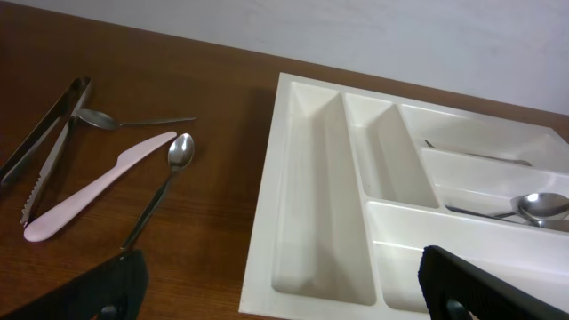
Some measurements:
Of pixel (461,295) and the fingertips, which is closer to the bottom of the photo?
pixel (461,295)

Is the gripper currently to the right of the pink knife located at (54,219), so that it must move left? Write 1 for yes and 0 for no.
1

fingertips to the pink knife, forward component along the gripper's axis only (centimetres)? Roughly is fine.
about 12 centimetres

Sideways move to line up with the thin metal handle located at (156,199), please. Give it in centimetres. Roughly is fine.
12 centimetres to the left

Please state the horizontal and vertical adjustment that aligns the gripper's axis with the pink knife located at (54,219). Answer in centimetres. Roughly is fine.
19 centimetres to the left / 7 centimetres down

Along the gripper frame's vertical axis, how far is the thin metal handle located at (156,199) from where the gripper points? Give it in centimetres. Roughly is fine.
8 centimetres down

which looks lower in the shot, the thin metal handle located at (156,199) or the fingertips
the fingertips

